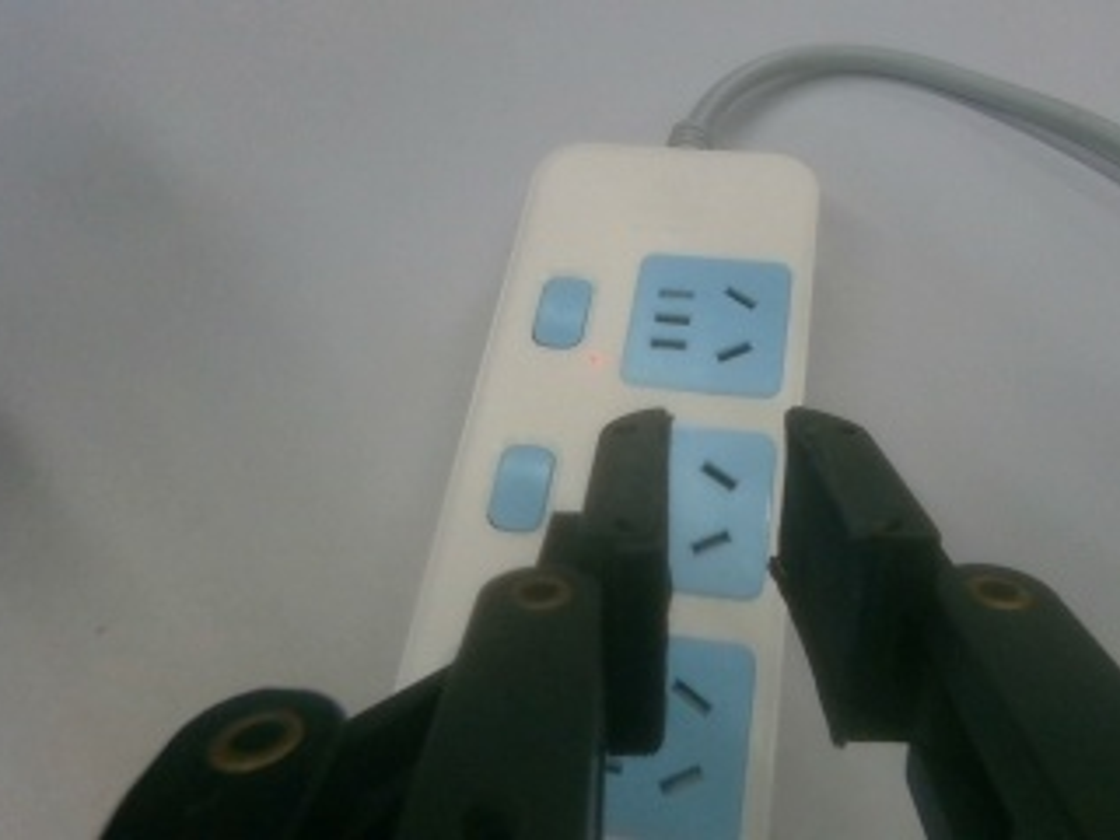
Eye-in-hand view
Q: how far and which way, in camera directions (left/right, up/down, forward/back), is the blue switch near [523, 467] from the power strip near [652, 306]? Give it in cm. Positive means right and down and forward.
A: (-2.6, 3.5, -1.3)
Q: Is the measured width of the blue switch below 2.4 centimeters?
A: Yep
